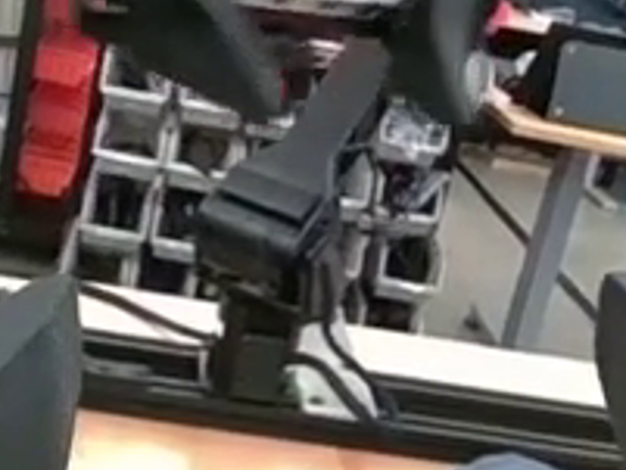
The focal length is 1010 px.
Input: Give me the range from the camera to the spot at pixel (88,138). (in cm)
Output: 254 cm
Input: The spot at pixel (437,185) vs the spot at pixel (288,331), which is nearer the lens?
Output: the spot at pixel (288,331)
Input: What's the camera depth reading for the spot at pixel (378,452), in cm?
Output: 67 cm
Input: depth of the spot at pixel (294,185)
(in cm)
Output: 61 cm
Input: The spot at pixel (406,465) — depth, in cm?
Output: 66 cm
Input: Checking: how far is the spot at pixel (481,287) from my camera right now, in cm?
Output: 337 cm
Input: Give the 3D distance separating the spot at pixel (88,138) and the spot at pixel (437,185). (in cm)
Output: 90 cm
